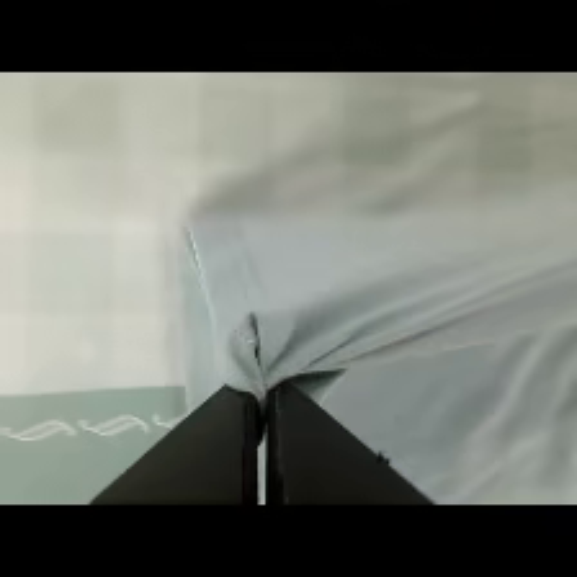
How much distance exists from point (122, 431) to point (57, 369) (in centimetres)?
4.5

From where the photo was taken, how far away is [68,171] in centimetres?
29.5

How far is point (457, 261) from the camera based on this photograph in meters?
0.349

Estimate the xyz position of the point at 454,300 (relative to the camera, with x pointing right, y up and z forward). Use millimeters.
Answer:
(104, -1, 346)

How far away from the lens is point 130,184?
30.2 centimetres

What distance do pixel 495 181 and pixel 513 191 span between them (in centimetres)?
1.3

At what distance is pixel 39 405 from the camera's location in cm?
29.8

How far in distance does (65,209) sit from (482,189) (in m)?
0.224

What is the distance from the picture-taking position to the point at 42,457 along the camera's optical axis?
301mm

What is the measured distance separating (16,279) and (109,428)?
0.280ft

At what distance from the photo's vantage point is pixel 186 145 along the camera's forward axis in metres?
0.308

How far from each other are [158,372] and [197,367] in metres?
0.020

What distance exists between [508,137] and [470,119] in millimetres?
26

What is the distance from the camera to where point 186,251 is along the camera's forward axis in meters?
0.310

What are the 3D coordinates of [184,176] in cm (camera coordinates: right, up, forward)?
(-4.2, 6.1, 30.8)

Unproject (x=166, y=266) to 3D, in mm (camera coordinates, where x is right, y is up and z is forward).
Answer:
(-51, 16, 308)

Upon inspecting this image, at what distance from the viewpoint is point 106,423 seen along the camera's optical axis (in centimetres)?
30.7

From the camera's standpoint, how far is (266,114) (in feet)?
1.042
